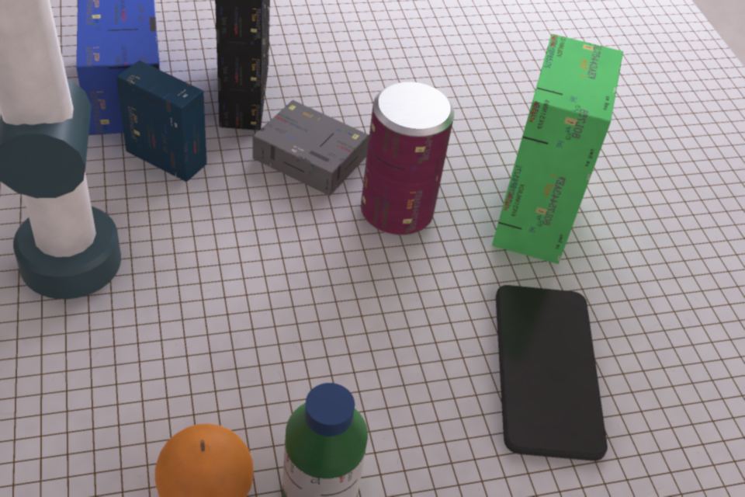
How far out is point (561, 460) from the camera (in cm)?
68.0

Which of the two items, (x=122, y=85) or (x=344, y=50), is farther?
(x=344, y=50)

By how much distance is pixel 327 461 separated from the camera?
57.0 cm

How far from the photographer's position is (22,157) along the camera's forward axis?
62.8cm

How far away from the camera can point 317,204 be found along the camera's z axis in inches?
32.78

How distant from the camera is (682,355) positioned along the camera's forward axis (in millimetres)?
757

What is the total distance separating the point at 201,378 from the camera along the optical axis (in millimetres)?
697

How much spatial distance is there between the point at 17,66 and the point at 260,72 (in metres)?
0.287

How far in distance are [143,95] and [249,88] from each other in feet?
0.348

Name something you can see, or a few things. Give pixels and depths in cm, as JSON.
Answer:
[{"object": "box", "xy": [163, 119], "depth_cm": 79.5}, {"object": "can", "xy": [405, 157], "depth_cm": 74.5}]

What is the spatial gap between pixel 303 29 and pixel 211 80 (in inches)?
5.25

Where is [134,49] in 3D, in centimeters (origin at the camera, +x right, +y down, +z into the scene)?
(-21.2, -17.8, 83.1)

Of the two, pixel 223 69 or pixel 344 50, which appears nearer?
pixel 223 69

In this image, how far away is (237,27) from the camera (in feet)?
2.645

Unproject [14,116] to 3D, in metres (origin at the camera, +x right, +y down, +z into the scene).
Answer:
(-0.237, -0.088, 0.616)

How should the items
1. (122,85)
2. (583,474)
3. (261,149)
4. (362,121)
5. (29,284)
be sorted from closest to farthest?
1. (583,474)
2. (29,284)
3. (122,85)
4. (261,149)
5. (362,121)

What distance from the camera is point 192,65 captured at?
950 mm

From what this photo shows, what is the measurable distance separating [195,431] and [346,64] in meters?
0.492
